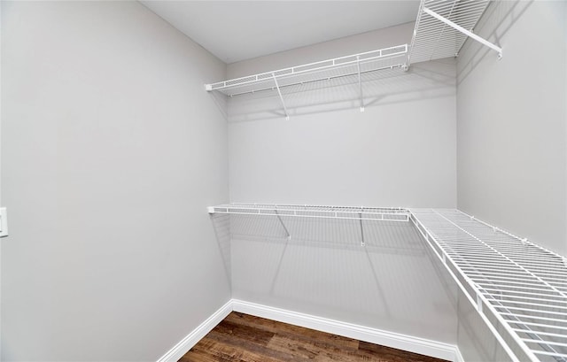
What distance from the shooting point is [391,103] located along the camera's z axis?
1.80 metres

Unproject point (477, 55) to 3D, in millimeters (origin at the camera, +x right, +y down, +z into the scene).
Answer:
(1031, -667, 1278)

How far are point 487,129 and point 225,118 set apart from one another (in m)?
1.96

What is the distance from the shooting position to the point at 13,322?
97 cm

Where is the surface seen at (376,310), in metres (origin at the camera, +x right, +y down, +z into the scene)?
(0.72, 1.01, 1.88)

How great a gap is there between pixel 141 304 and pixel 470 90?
2.34m

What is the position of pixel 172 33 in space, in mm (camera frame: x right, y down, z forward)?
(-807, -1073, 1749)

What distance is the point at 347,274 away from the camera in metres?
1.96

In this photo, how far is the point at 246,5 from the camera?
1.54 metres

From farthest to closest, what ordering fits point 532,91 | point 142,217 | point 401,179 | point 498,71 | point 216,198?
point 216,198 → point 401,179 → point 142,217 → point 498,71 → point 532,91

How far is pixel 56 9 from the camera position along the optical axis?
112 centimetres

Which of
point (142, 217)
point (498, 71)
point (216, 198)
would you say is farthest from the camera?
point (216, 198)

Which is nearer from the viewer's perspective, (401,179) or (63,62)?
(63,62)

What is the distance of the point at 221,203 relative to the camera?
7.32ft

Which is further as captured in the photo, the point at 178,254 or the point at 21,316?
the point at 178,254

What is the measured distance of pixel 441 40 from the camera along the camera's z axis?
56.2 inches

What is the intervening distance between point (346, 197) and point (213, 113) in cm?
137

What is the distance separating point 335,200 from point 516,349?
4.12ft

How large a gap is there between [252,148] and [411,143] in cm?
132

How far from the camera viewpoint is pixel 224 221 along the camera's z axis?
227cm

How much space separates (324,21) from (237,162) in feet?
4.42

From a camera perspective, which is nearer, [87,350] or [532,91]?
[532,91]

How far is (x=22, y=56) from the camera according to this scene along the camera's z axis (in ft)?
3.32
